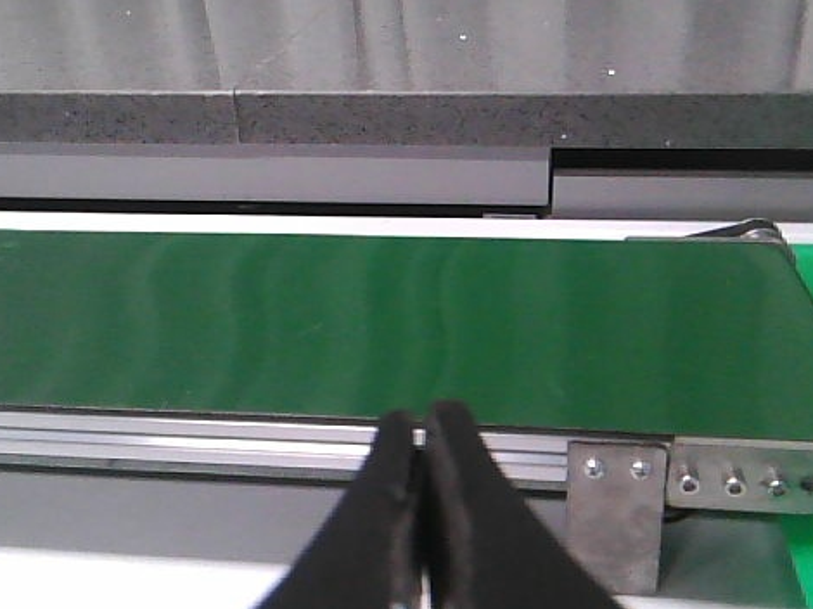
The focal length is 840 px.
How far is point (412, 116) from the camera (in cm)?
57.1
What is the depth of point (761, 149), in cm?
55.9
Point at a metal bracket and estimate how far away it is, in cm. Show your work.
Location: (616, 476)
Edges: (568, 517), (661, 517)
Span in pixels = 661 − 568 = 93 px
Real span ≈ 3.2 cm
Depth = focal length × real span ÷ span in pixels = 840 × 3.2 ÷ 93 = 28.9 cm
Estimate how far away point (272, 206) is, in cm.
63.1
